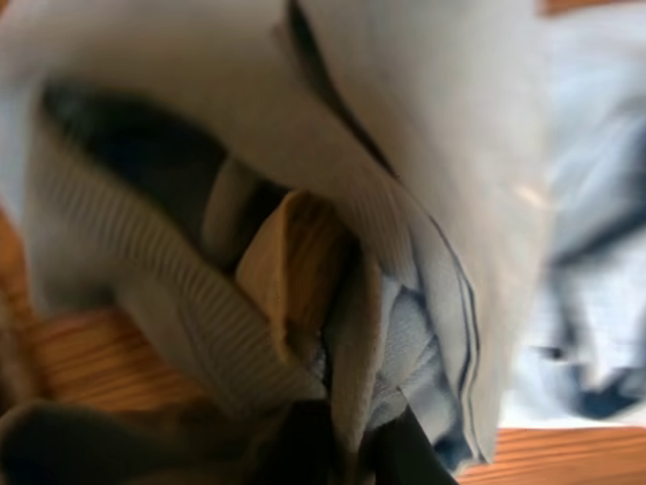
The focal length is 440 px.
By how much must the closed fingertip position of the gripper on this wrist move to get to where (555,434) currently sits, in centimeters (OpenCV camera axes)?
(11.5, 6.6, 12.2)

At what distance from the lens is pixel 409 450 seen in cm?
6.2

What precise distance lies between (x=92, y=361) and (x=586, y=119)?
0.24 meters

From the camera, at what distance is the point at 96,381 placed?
21.2 centimetres

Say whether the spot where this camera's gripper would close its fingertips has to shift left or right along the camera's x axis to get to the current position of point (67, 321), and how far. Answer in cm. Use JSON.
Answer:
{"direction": "left", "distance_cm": 12.0}

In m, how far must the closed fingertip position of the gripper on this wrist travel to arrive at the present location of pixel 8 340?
0.18

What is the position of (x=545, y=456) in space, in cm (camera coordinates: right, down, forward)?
(11.9, 11.4, 22.3)

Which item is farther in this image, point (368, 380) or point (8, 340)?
point (8, 340)

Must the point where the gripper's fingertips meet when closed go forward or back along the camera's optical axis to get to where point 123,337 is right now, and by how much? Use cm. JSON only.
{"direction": "forward", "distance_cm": 11.1}

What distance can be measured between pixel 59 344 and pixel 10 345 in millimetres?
19

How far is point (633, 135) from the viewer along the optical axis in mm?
166

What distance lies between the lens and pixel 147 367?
0.21 metres

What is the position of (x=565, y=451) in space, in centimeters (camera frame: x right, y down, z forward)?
(13.0, 11.2, 22.2)

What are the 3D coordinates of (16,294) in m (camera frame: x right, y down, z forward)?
(-0.134, 0.023, 0.200)

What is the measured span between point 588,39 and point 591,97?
0.02 metres

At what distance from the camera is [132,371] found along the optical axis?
0.691 feet

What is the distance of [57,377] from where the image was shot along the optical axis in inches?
8.30

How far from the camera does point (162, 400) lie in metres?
0.21

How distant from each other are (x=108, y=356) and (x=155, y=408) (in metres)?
0.03

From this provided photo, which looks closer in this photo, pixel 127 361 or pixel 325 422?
pixel 325 422

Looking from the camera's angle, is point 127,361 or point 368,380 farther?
point 127,361

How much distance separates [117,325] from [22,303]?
0.135 ft

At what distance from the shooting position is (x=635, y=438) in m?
0.22

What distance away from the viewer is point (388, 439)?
0.07 metres
